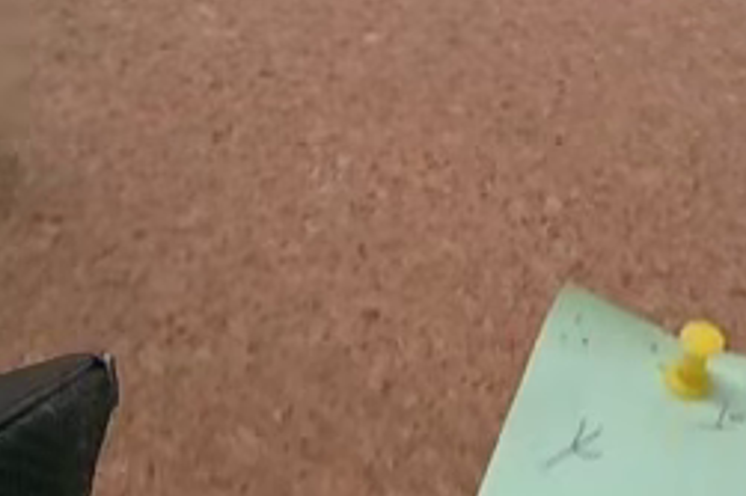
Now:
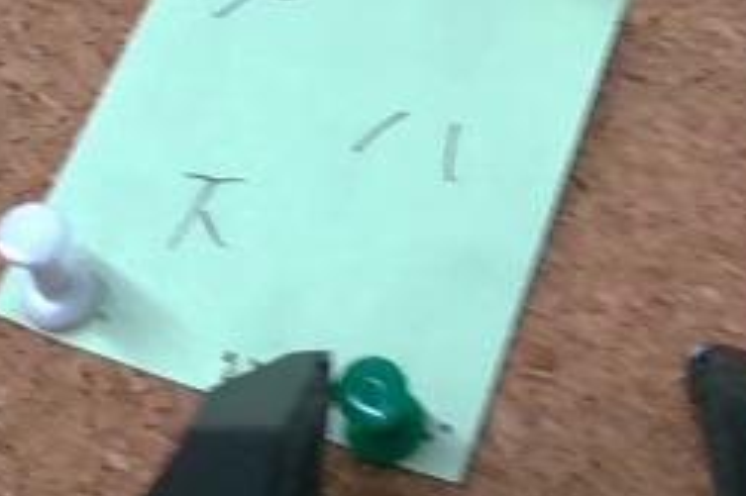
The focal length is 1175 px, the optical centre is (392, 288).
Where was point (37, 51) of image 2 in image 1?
[408, 483]
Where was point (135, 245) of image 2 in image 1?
out of view
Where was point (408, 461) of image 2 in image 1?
out of view
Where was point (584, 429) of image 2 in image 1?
out of view
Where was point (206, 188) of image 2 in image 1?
out of view
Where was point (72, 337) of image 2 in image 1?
out of view
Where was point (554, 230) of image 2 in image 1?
out of view
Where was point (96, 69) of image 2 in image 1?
out of view
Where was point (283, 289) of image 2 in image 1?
out of view
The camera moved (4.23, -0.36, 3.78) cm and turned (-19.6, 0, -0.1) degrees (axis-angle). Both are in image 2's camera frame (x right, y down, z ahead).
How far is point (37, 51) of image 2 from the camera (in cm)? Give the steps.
In image 1: (408, 483)
Lens distortion: small
With the camera's turn undone = (408, 483) rotated by (19.6, 0, 0.1) degrees = (408, 77)
Disparity in x = 408 − 37 = 371 px
Pixels from centre = 408 − 392 = 16 px
Depth = (focal length × move right − pixels from centre × move ahead) ÷ disparity = (1175 × 4.23 − 16 × 3.78) ÷ 371 = (4970.25 − 60.48) ÷ 371 = 4909.77 ÷ 371 = 13.2 cm
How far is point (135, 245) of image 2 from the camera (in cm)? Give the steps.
In image 1: out of view, so can't triangulate
Depth ≈ 12.2 cm
